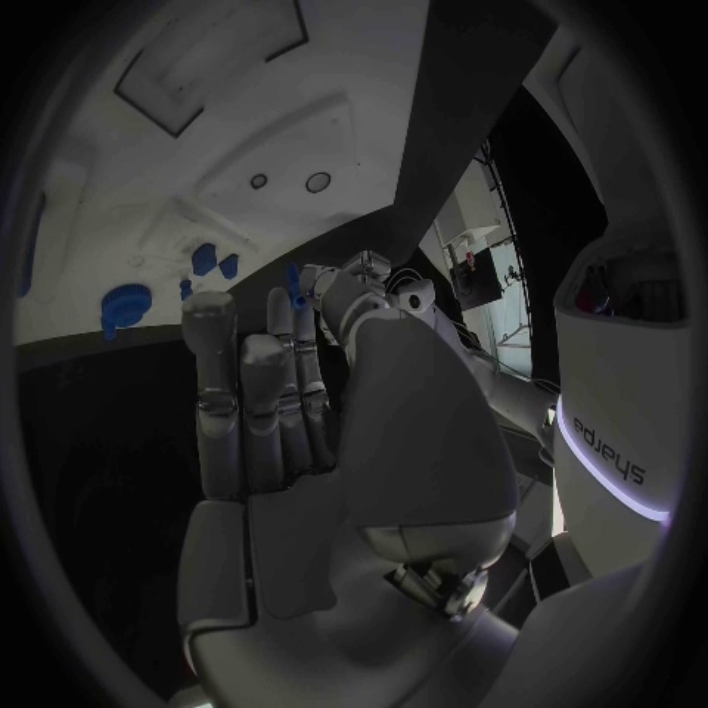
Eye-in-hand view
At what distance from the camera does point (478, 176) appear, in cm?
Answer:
It's about 104.3 centimetres away.
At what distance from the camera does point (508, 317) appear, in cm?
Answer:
Looks like 226.9 centimetres.
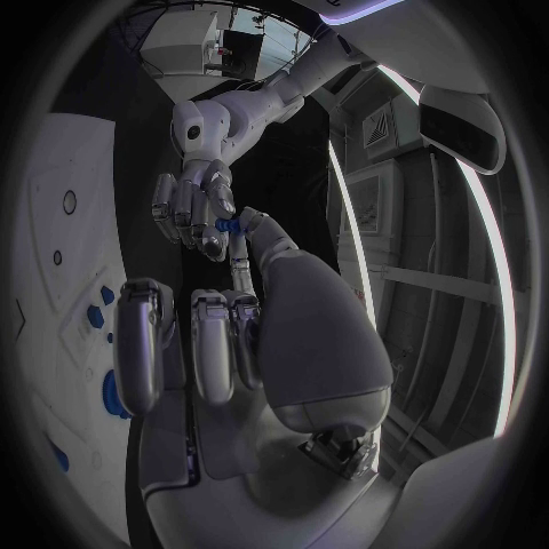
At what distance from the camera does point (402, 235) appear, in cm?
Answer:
It's about 161.6 centimetres away.
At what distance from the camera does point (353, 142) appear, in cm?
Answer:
Looks like 208.7 centimetres.
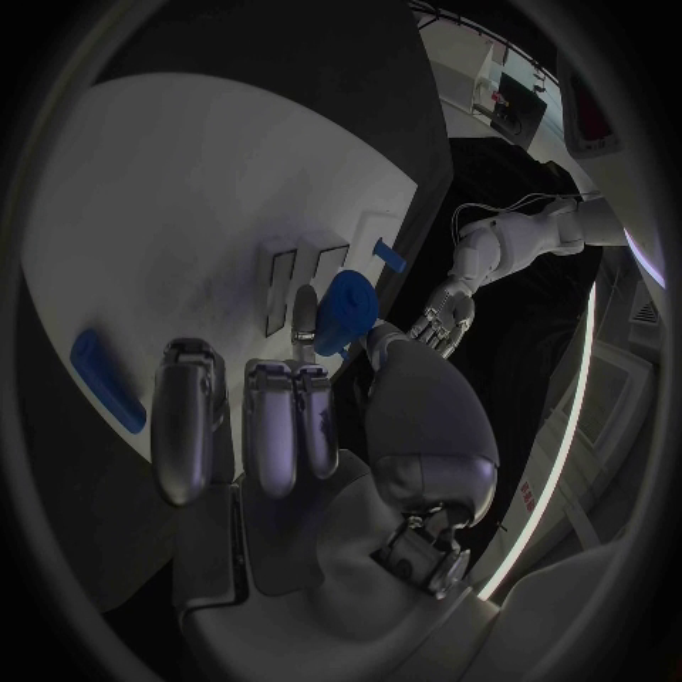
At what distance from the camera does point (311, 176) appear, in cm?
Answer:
It's about 9.9 centimetres away.
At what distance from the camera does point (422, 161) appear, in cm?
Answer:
Looks like 21.4 centimetres.
